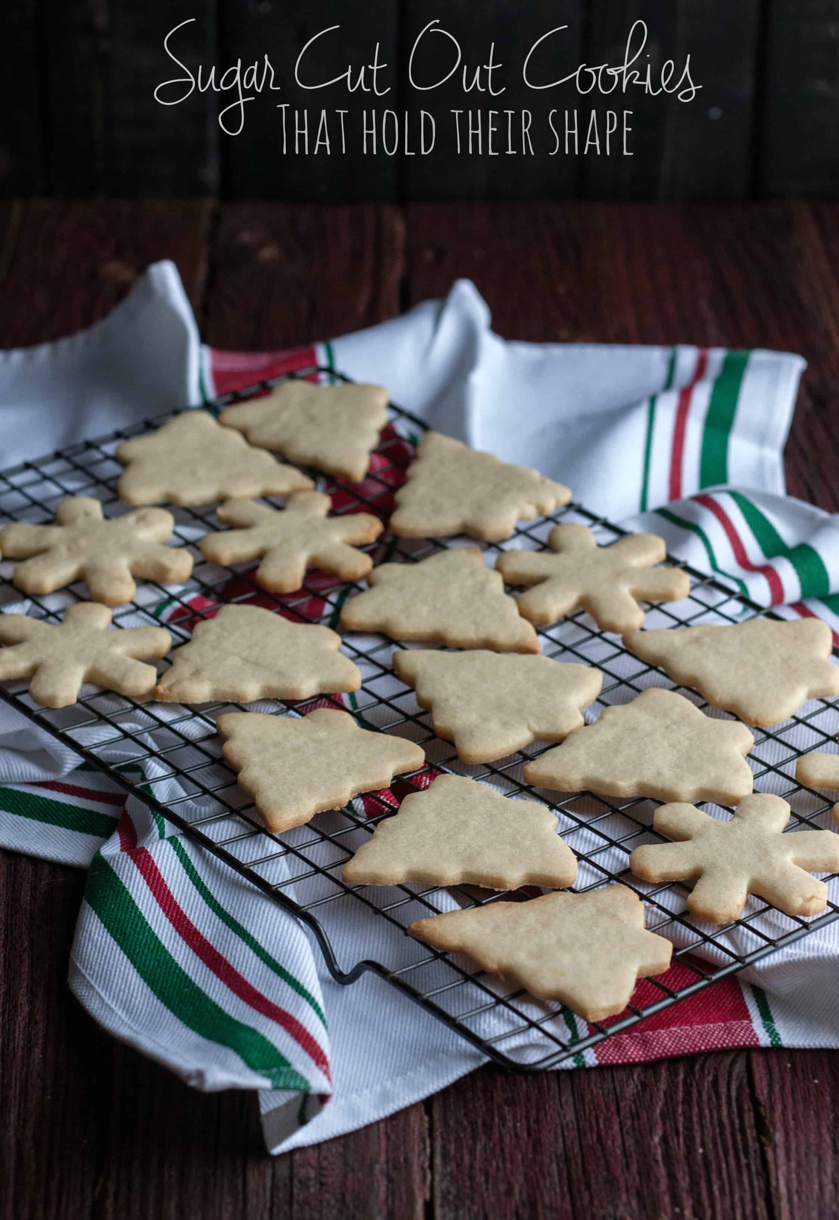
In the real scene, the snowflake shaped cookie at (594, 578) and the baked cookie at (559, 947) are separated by 20.2 cm, point to point.
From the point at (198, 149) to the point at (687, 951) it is 67.0 cm.
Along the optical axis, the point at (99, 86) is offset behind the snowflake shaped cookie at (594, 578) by 35.5 cm.
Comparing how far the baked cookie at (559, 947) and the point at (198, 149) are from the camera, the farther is the point at (198, 149).
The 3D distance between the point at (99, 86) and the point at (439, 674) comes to 53.8 cm.
